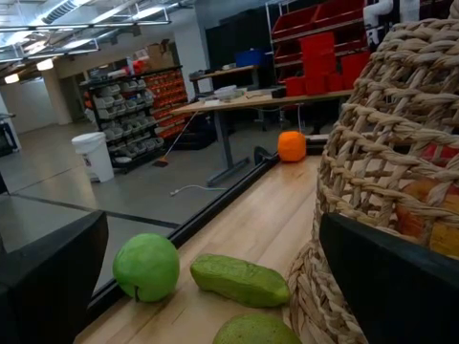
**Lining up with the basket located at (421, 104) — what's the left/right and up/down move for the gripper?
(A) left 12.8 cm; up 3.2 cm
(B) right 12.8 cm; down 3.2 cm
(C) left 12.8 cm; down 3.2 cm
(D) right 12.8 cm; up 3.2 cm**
D

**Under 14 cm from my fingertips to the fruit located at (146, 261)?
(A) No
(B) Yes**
A

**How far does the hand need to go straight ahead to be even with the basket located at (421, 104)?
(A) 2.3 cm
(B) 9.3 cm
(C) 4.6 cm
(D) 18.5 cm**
B

